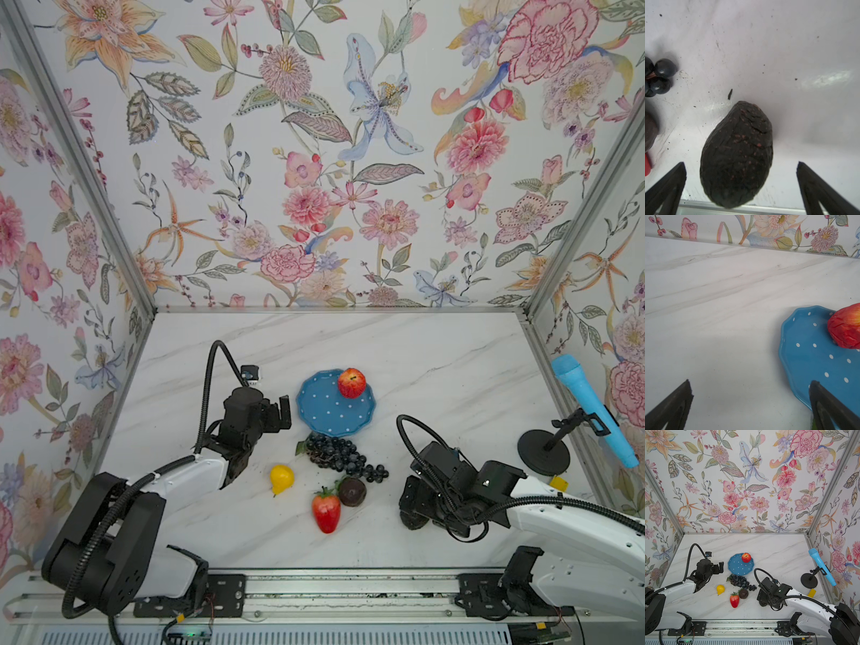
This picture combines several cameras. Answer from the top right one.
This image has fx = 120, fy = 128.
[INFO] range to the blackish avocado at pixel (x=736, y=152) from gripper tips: 0.024 m
